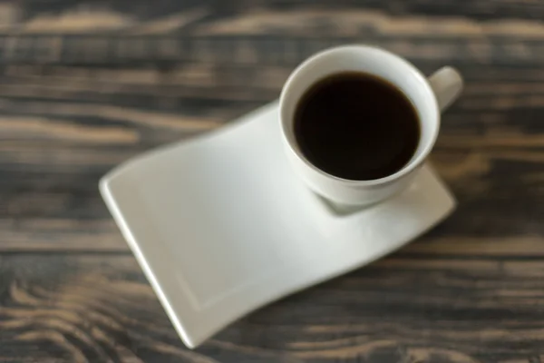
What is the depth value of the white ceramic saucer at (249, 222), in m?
The white ceramic saucer at (249, 222) lies at roughly 0.508 m from the camera.
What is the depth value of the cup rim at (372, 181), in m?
The cup rim at (372, 181) lies at roughly 0.452 m from the camera.
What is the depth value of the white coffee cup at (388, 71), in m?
The white coffee cup at (388, 71) lies at roughly 0.490 m from the camera.
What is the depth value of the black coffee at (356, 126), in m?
The black coffee at (356, 126) lies at roughly 0.498 m from the camera.
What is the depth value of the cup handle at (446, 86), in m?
The cup handle at (446, 86) lies at roughly 0.478 m from the camera.
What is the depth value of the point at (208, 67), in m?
The point at (208, 67) lies at roughly 0.563 m from the camera.
